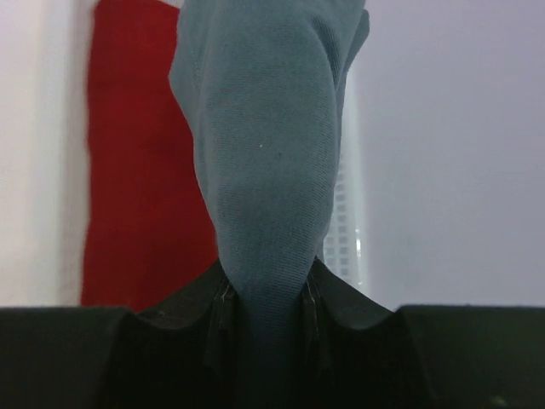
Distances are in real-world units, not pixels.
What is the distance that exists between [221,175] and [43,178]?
215 millimetres

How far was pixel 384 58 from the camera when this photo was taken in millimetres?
313

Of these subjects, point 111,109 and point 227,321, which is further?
point 111,109

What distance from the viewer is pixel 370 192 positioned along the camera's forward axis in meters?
0.32

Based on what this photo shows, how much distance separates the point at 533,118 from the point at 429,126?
71 millimetres

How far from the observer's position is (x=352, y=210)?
1.063 feet

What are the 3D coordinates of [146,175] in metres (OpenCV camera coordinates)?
(-0.086, -0.019, 0.231)

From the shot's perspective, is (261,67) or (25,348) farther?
(261,67)

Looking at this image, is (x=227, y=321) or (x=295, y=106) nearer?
(x=227, y=321)

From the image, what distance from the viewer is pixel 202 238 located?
24.9cm

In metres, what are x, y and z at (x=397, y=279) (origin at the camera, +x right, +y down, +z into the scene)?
(0.110, 0.066, 0.290)

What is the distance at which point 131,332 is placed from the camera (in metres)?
0.03

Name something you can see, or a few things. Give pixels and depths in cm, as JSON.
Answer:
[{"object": "white basket", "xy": [345, 230], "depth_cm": 32.5}, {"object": "rolled slate-blue t-shirt", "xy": [264, 145], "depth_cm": 10.2}, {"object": "red rolled shirt", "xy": [136, 170], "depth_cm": 22.8}]

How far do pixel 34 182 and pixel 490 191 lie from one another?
0.33 meters

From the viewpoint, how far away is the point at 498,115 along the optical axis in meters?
0.24

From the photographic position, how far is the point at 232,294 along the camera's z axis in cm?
9.1

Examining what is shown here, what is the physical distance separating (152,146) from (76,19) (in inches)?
5.79

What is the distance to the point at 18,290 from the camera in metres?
0.23
